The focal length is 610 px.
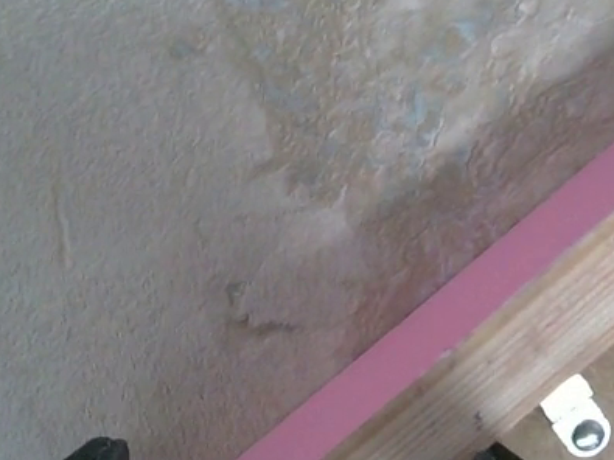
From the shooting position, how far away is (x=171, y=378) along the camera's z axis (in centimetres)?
9.9

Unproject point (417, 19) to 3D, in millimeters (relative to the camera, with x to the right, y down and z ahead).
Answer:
(17, -32, 96)

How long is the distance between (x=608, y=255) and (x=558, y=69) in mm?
33

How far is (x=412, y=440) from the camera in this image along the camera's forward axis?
0.274ft

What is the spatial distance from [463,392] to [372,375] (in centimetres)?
1.5

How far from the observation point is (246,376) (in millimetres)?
100

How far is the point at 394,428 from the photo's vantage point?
0.083 metres

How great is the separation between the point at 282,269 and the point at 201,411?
2.7 centimetres

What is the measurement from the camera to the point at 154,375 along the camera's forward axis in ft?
0.322

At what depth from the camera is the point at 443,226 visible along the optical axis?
0.327 feet

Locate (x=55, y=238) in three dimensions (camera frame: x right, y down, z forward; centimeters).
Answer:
(-3.9, 0.1, 9.4)

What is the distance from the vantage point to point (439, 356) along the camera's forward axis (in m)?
0.083

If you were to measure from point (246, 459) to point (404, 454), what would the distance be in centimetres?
2.9

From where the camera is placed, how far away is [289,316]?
0.325ft

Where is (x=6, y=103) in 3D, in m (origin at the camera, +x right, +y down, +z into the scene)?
(-0.045, -0.019, 0.091)

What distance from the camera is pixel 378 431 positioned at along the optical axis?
0.083m

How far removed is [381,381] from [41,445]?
2.27 inches
